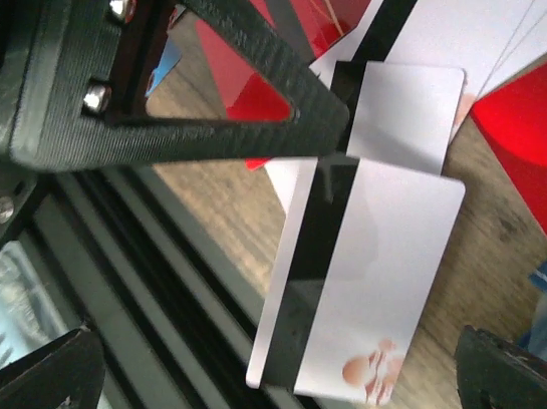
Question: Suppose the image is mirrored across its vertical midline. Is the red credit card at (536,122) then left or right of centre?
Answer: left

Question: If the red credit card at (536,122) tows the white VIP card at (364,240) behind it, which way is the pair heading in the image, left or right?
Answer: right

